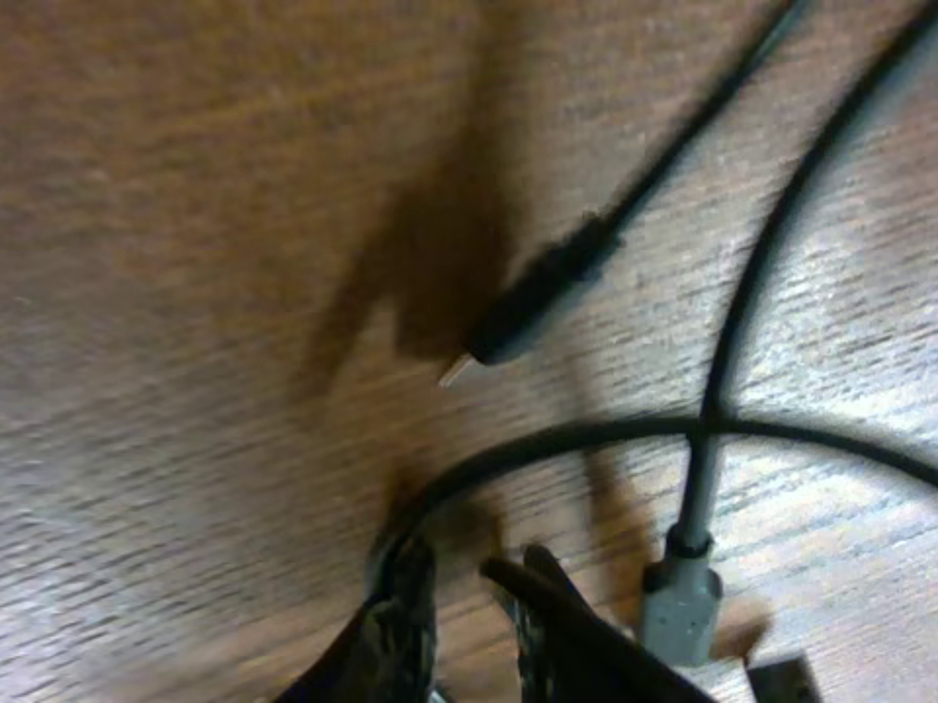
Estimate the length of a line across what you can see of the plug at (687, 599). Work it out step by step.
True span ≈ 1.3 cm
Opposite edges: (644, 591), (717, 606)
Apparent span = sqrt((717 - 644)^2 + (606 - 591)^2) = 75 px
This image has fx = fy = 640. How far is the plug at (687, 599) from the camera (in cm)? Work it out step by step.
Depth = focal length * true span / apparent span = 640 * 1.3 / 75 = 11.1 cm
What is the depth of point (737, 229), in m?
0.088
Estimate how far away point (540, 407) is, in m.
0.091
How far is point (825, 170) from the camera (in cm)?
8.8
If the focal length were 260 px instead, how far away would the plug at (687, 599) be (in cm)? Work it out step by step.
Depth = focal length * true span / apparent span = 260 * 1.3 / 75 = 4.5 cm
